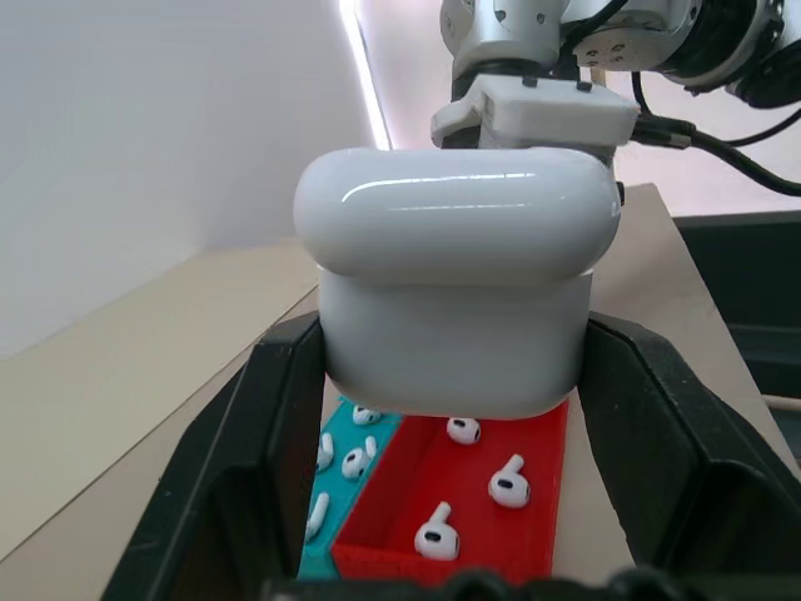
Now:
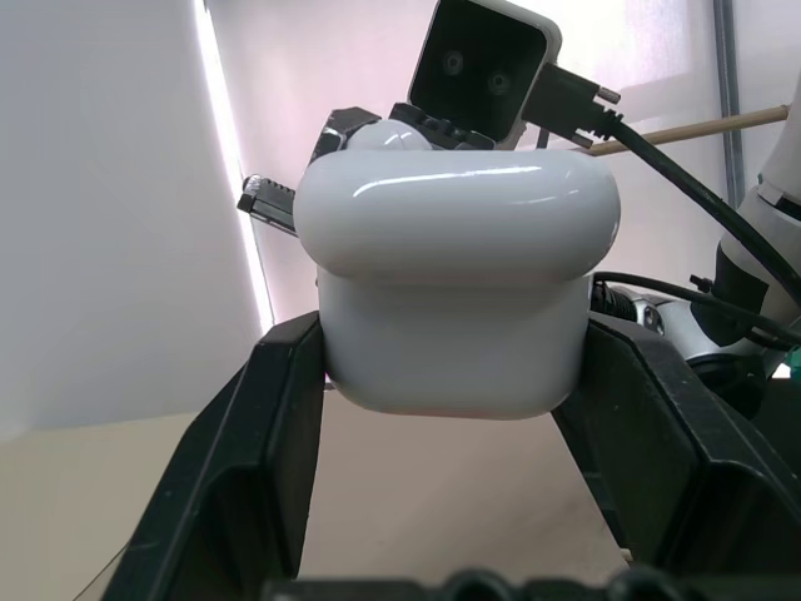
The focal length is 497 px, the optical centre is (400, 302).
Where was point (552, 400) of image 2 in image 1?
on the gripper
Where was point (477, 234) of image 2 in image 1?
moved
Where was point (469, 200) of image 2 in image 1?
moved
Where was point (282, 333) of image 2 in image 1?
on the gripper
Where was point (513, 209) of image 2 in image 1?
moved
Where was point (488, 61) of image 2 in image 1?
out of view
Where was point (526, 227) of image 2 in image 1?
moved
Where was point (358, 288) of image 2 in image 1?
on the gripper
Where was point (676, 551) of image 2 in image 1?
on the gripper
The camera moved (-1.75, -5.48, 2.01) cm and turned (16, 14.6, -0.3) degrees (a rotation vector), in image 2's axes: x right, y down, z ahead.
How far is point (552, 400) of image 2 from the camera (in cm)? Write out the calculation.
In image 1: it moves with the camera, so can't triangulate
Depth: about 8.7 cm
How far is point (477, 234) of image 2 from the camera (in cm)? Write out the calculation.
In image 1: it moved, so can't triangulate
Depth: about 7.2 cm
